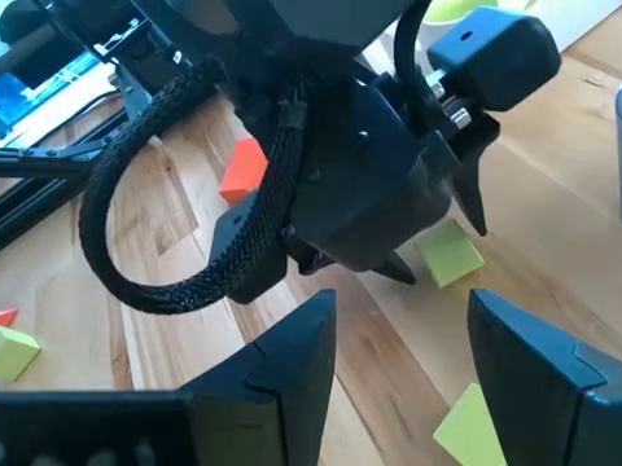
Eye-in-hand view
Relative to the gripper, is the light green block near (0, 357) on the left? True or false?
True.

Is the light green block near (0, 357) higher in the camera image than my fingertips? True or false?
False.

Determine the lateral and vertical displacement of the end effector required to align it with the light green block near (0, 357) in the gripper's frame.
Left by 310 millimeters, down by 158 millimeters.

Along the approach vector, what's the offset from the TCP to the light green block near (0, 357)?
About 186 millimeters.

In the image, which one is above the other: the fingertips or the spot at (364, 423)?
The fingertips.

